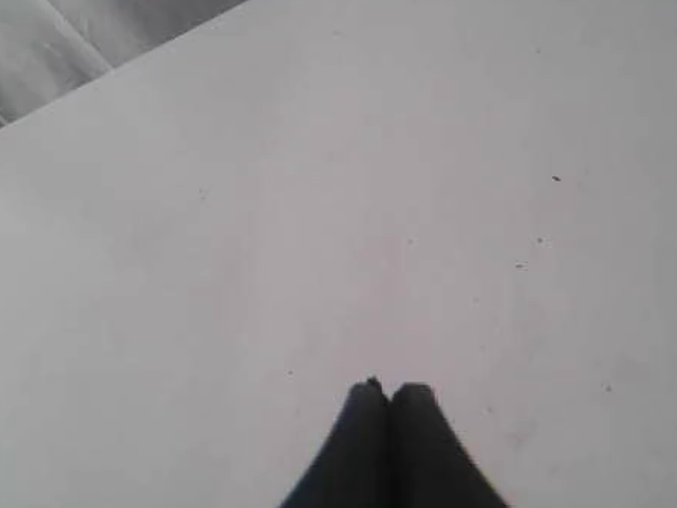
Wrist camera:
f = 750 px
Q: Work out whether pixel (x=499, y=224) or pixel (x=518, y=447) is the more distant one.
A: pixel (x=499, y=224)
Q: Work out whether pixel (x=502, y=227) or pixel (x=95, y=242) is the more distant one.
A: pixel (x=95, y=242)
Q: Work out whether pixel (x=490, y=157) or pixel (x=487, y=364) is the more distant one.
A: pixel (x=490, y=157)
